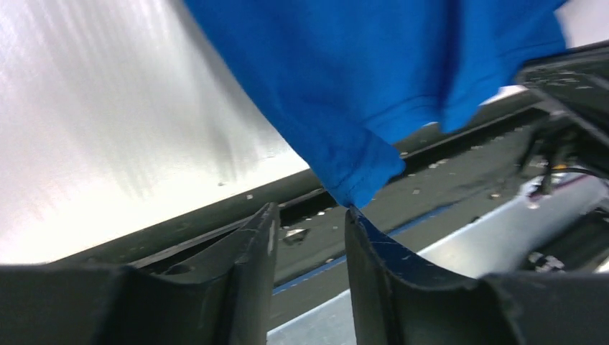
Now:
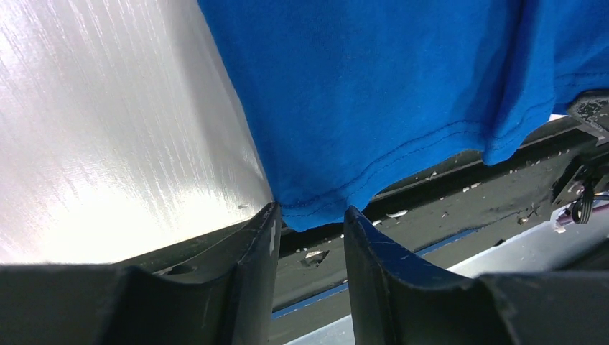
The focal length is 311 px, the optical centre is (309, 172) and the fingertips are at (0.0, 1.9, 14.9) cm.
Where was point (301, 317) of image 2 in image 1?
[288, 298]
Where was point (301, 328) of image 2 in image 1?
[290, 311]
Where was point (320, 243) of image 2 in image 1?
[300, 221]
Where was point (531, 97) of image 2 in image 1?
[474, 71]
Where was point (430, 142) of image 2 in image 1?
[392, 116]
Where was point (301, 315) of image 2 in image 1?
[288, 296]
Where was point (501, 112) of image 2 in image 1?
[450, 86]
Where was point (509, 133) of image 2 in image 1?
[459, 102]
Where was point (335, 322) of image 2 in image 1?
[323, 304]
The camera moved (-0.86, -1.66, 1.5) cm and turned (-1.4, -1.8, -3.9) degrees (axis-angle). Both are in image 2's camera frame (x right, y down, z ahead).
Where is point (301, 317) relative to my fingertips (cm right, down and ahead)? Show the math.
Match in image 1: (288, 298)
Lens distortion: small
Corrected for the turn = (288, 298) rotated by (1.4, 1.8, 3.9) degrees = (290, 288)
Shift in y = 288 - 317 = -29 px
Pixels from centre = 288 - 172 = 116 px
Depth = (focal length · move down - pixels from centre · move ahead) / shift = (311 · (-1.66) - 116 · 1.5) / (-29) = (-516.26 - 174) / (-29) = -690.26 / (-29) = 23.8 cm
Right of the camera = (x - centre x) · depth / focal length = (301 - 309) · 23.8 / 311 = -0.6 cm
Down from the camera = (y - centre y) · depth / focal length = (317 - 172) · 23.8 / 311 = 11.1 cm
From the fingertips = (right, down, depth) - fingertips = (-0.6, 11.1, 23.8) - (0.0, 1.9, 14.9) = (-0.6, 9.2, 8.9) cm
If I closed now, would that point be between the fingertips? no
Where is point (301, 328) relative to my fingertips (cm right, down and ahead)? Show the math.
Match in image 1: (290, 311)
Lens distortion: small
Corrected for the turn = (290, 311) rotated by (1.4, 1.8, 3.9) degrees = (291, 300)
Shift in y = 300 - 328 = -28 px
Pixels from centre = 300 - 172 = 128 px
Depth = (focal length · move down - pixels from centre · move ahead) / shift = (311 · (-1.66) - 128 · 1.5) / (-28) = (-516.26 - 192) / (-28) = -708.26 / (-28) = 25.3 cm
Right of the camera = (x - centre x) · depth / focal length = (301 - 309) · 25.3 / 311 = -0.7 cm
Down from the camera = (y - centre y) · depth / focal length = (328 - 172) · 25.3 / 311 = 12.7 cm
From the fingertips = (right, down, depth) - fingertips = (-0.7, 12.7, 25.3) - (0.0, 1.9, 14.9) = (-0.7, 10.8, 10.4) cm
If I closed now, would that point be between the fingertips? no
